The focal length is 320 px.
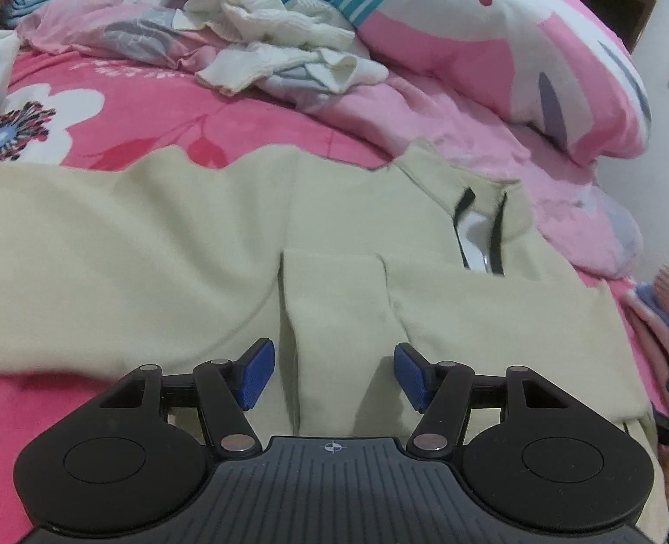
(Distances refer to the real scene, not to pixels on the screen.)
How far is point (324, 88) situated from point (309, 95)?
0.020 metres

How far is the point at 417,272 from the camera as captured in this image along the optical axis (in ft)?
0.666

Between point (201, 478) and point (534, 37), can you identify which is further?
point (534, 37)

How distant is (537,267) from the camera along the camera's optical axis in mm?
309

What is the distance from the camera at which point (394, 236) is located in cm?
25.1

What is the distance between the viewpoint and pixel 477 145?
16.14 inches

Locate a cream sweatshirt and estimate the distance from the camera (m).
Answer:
(168,229), 0.173 m

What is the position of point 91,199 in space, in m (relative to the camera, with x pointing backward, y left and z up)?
(-0.166, 0.159, 0.047)

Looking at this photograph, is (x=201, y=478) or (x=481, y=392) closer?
(x=201, y=478)

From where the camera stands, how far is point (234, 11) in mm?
321

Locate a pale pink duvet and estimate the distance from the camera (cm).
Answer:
(437,111), 42.1 cm

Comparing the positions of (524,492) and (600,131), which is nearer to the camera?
(524,492)

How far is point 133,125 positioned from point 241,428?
1.009 ft

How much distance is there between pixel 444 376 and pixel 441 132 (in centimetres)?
37.5

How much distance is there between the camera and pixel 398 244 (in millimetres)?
246

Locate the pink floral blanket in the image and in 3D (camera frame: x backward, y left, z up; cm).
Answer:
[158,125], at (-26.1, 17.1, 14.3)

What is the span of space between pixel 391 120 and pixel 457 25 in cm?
24.1

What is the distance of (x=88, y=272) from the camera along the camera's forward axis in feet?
0.445

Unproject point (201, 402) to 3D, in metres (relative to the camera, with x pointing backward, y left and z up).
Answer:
(-0.073, 0.034, -0.033)

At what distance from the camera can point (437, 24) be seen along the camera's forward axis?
387 millimetres
